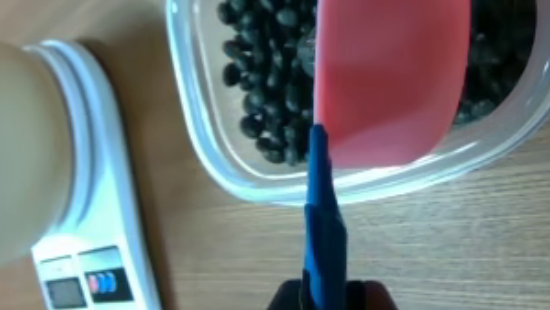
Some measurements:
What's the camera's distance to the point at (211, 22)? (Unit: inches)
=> The point at (211, 22) sits about 10 in away.
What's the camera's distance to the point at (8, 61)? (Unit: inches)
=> The point at (8, 61) sits about 15 in away.
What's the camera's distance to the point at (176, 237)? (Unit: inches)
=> The point at (176, 237) sits about 16 in away.
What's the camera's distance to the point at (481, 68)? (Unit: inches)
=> The point at (481, 68) sits about 7 in away.
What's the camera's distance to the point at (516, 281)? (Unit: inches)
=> The point at (516, 281) sits about 9 in away.
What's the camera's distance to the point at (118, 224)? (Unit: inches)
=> The point at (118, 224) sits about 16 in away.
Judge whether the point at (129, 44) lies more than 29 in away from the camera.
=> Nope
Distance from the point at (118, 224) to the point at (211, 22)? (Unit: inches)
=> roughly 8 in
